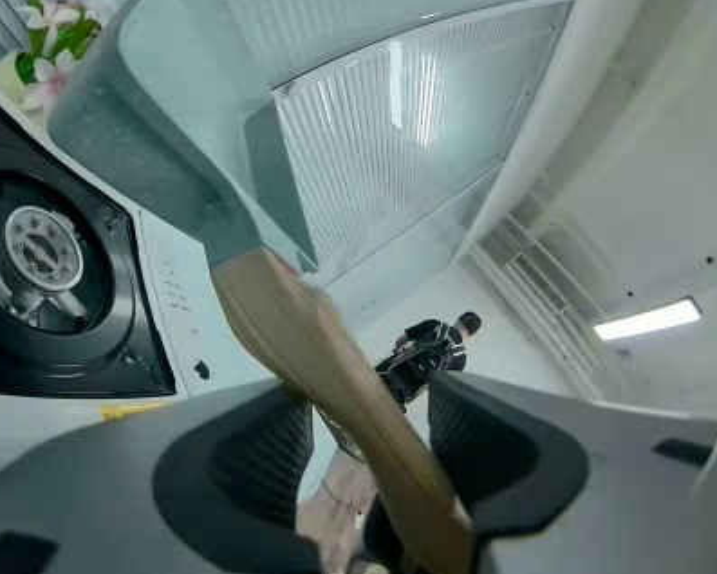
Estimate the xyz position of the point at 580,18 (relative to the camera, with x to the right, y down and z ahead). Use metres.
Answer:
(0.981, -1.135, 0.608)

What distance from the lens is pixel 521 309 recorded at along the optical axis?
324.1 centimetres

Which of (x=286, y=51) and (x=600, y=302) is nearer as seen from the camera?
(x=286, y=51)

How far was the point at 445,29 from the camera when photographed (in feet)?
1.57

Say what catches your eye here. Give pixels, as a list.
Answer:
- pan [159,121]
- black burner [24,251]
- handle [338,385]

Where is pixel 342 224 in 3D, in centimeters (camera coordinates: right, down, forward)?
(-6.6, -24.5, 105.2)

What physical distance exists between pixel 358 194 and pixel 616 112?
7.914 ft

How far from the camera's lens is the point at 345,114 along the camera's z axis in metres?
0.59

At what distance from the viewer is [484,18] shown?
19.55 inches

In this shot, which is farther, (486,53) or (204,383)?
(486,53)

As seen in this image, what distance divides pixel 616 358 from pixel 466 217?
2832mm

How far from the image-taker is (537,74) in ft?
2.95

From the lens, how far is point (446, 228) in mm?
2052

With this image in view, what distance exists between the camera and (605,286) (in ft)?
8.50

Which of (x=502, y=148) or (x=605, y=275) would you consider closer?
(x=502, y=148)

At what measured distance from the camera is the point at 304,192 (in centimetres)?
76.2

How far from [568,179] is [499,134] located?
1.86 meters

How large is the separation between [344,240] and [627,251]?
117.16 inches
